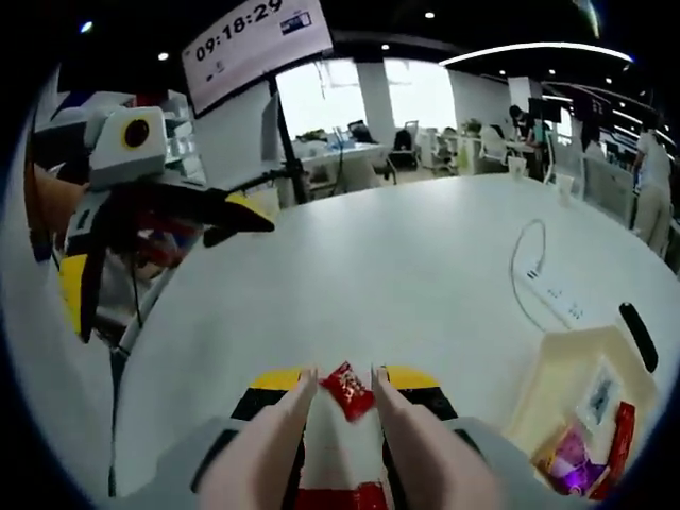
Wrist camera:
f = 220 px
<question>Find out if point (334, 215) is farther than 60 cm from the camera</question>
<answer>No</answer>
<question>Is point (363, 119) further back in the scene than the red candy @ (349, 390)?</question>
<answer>Yes</answer>
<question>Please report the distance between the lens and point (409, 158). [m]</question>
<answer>About 2.046 m</answer>
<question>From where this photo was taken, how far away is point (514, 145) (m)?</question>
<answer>About 2.228 m</answer>
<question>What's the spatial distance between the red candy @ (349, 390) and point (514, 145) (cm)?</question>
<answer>About 370.4 cm</answer>
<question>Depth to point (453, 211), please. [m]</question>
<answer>About 0.414 m</answer>
